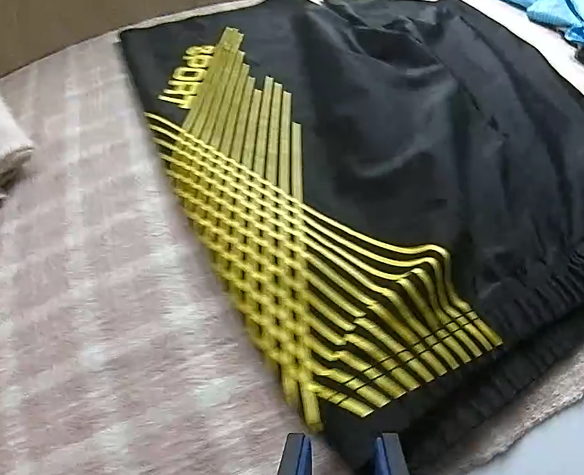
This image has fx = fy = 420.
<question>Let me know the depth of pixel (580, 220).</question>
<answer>approx. 20.2cm</answer>
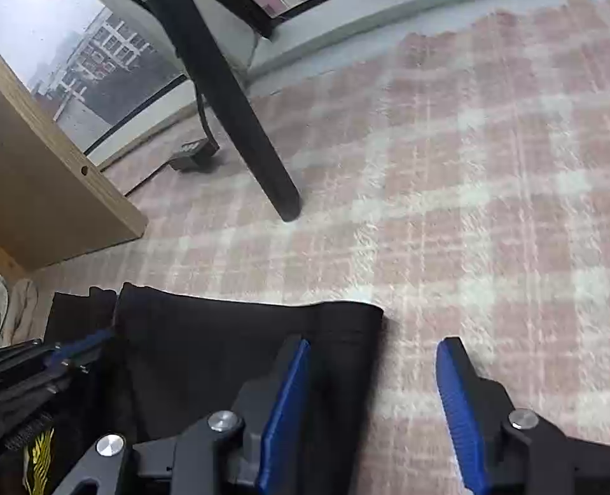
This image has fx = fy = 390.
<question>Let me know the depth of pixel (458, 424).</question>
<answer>approx. 8.4cm</answer>
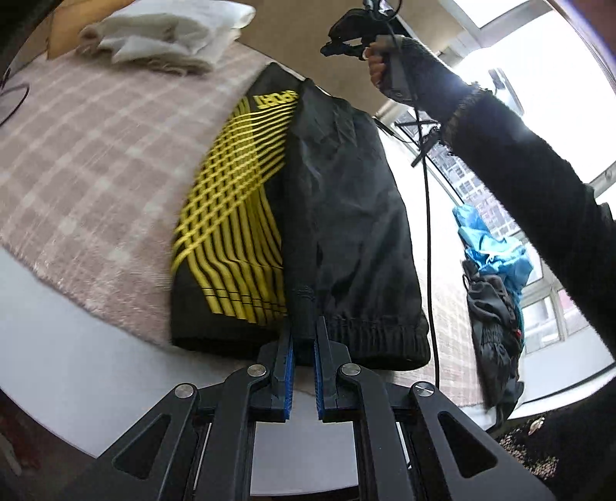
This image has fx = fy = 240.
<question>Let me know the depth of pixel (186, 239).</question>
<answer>approx. 11.2cm</answer>
